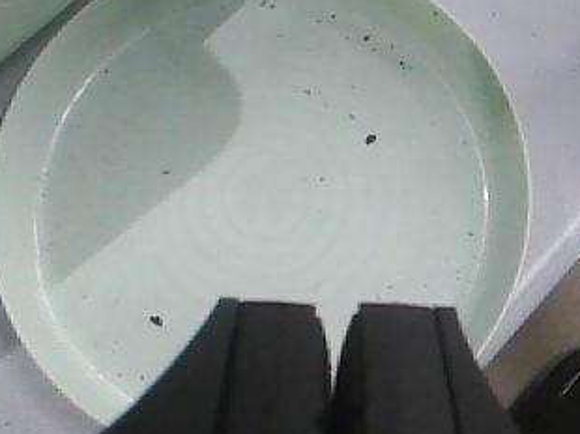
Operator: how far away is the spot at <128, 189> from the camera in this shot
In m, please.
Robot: about 0.331 m
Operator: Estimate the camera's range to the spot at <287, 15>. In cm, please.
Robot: about 34.5 cm
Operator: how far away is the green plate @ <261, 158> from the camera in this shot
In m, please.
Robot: about 0.332 m
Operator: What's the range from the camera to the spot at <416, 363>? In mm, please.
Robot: about 99 mm
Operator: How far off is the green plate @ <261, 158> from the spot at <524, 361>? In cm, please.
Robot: about 84.0 cm
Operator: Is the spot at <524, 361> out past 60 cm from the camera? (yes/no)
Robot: yes
